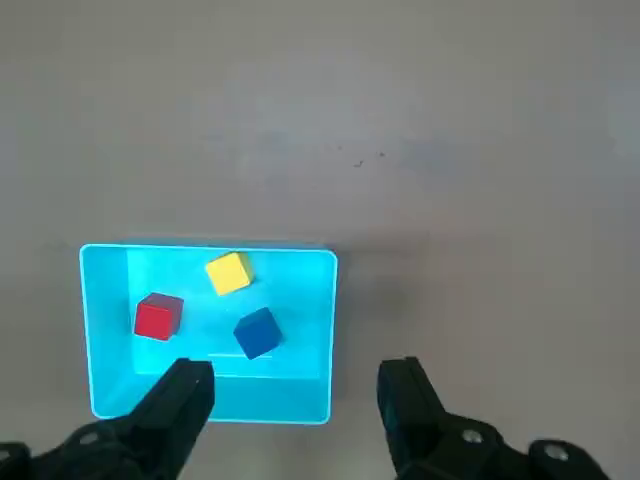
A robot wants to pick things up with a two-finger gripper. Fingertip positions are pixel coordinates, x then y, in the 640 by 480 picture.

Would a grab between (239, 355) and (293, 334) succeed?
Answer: Yes

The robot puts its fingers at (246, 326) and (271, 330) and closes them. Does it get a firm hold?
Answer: No

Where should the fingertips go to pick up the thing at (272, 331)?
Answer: [[228, 329], [288, 334]]

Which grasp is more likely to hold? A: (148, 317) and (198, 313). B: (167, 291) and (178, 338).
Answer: B

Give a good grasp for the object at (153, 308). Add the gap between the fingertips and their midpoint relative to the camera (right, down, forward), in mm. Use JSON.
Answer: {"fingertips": [[143, 292], [178, 335]], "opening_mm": 82, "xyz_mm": [-240, 105, 573]}

